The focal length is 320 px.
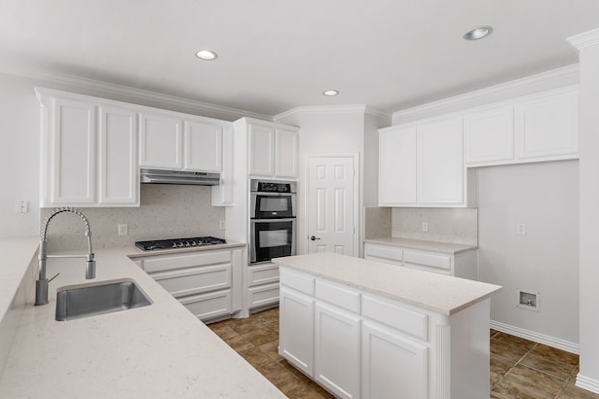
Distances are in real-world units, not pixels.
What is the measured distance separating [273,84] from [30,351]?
296cm

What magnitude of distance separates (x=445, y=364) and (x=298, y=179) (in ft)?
9.81

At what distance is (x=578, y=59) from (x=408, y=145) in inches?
66.7

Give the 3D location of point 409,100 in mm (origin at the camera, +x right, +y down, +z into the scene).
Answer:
(1340, -1202, 3947)

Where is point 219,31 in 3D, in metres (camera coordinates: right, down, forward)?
(-0.58, -1.22, 2.37)

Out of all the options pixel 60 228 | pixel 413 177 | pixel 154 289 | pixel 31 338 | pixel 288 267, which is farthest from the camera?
pixel 413 177

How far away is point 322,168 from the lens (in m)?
4.21

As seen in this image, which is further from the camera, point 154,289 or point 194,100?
point 194,100

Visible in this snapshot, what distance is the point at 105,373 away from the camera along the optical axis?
0.99m

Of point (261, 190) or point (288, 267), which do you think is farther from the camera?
point (261, 190)

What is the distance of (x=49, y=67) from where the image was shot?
9.83ft

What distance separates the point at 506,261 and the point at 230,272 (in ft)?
9.74

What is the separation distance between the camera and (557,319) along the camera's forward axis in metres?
3.05

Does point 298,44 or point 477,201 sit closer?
point 298,44

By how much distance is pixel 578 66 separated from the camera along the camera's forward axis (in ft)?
9.41

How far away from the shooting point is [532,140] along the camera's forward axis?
116 inches

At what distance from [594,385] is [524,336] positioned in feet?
3.20

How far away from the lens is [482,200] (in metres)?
3.58

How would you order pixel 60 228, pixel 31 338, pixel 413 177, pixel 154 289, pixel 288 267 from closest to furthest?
pixel 31 338
pixel 154 289
pixel 288 267
pixel 60 228
pixel 413 177

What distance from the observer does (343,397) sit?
2.02 metres

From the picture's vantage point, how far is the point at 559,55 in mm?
2720

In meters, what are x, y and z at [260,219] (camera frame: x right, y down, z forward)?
(-0.46, 0.24, 3.87)

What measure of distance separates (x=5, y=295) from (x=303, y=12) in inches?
83.2
